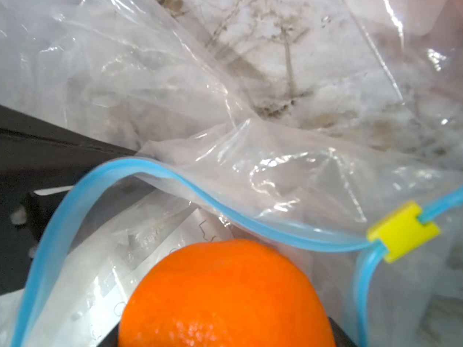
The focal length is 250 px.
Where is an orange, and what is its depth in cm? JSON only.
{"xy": [228, 342], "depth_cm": 6.5}
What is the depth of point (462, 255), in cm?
10.3
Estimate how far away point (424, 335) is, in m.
0.108
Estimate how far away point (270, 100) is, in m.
0.125
